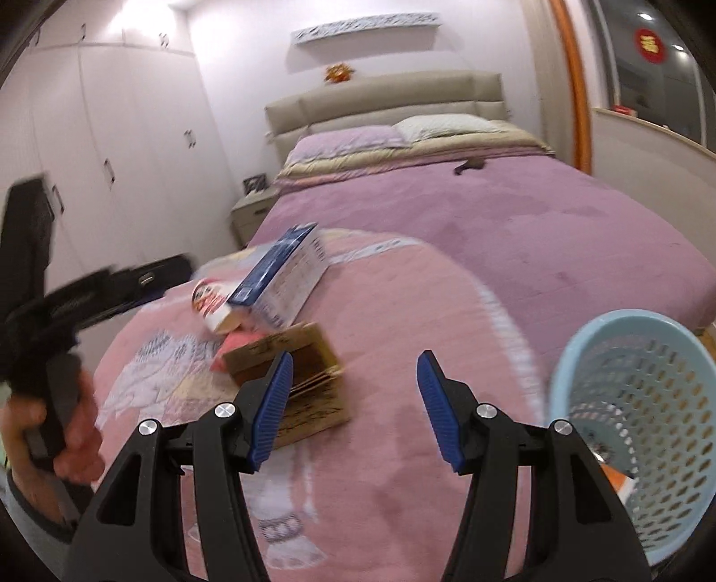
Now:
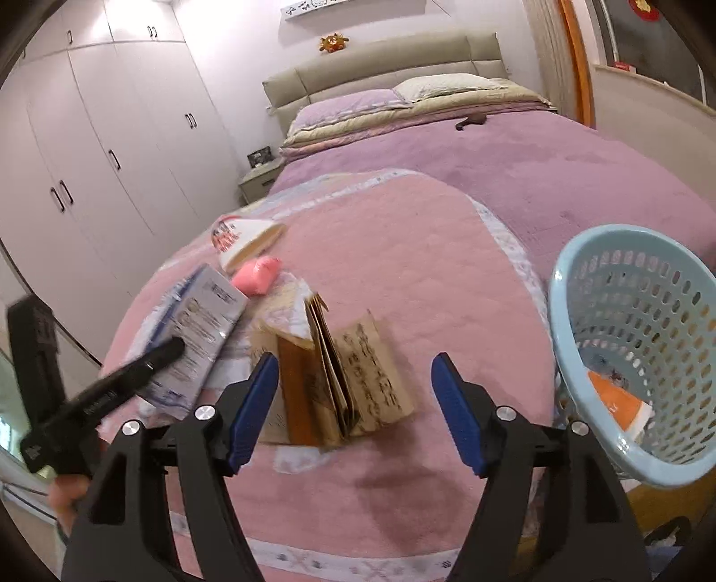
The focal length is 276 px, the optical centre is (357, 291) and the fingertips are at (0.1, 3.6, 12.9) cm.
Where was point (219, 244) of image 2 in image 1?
[203, 306]
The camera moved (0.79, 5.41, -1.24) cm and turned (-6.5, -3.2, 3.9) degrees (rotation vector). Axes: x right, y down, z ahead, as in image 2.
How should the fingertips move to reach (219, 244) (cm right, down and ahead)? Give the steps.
In image 1: (203, 306)
Lens distortion: too large to triangulate
Depth by eye ≈ 29.5 cm
Right of the camera ≈ -16.3 cm
Down from the camera ≈ -5.6 cm
Offset = (right, down, depth) - fingertips = (-16.3, -5.6, 29.5) - (0.1, 3.6, 12.9) = (-16.4, -9.2, 16.6) cm
Between the fingers? no
